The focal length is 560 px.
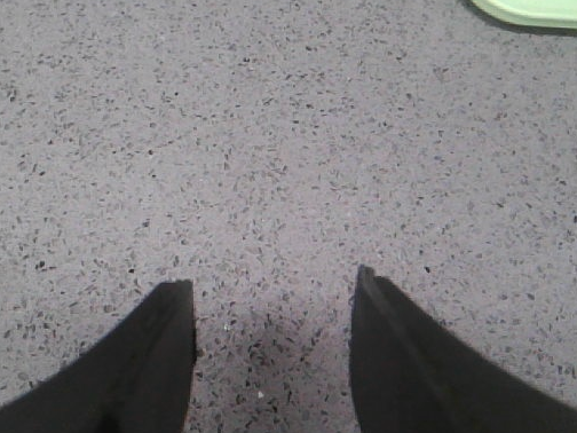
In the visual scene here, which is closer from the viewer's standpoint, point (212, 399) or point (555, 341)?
point (212, 399)

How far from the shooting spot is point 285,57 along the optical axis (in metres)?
0.263

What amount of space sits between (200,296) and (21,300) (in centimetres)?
6.4

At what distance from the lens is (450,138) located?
0.256m

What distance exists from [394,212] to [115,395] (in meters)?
0.177

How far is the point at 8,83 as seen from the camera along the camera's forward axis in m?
0.240

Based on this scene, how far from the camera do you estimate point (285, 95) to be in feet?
0.834

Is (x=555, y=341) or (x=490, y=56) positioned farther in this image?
(x=490, y=56)

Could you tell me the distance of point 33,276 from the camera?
0.207m

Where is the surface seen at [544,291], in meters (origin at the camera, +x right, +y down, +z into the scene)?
(0.101, 0.029, 0.230)

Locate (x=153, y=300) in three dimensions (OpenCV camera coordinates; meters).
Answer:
(-0.025, 0.016, 0.106)

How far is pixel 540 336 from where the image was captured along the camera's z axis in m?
0.222

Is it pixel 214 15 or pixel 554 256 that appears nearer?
pixel 554 256

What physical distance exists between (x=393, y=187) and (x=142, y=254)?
10.7 cm

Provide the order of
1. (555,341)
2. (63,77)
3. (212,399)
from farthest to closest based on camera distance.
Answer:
(63,77)
(555,341)
(212,399)

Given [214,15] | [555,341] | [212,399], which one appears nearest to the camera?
[212,399]

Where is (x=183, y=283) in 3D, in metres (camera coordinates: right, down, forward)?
(-0.022, 0.014, 0.117)

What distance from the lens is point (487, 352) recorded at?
216 millimetres

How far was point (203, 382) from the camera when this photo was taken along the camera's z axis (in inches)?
7.85

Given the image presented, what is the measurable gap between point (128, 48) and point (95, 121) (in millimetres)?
42

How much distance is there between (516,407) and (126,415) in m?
0.050

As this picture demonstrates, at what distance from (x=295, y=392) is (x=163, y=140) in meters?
0.115

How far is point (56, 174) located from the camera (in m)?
0.225
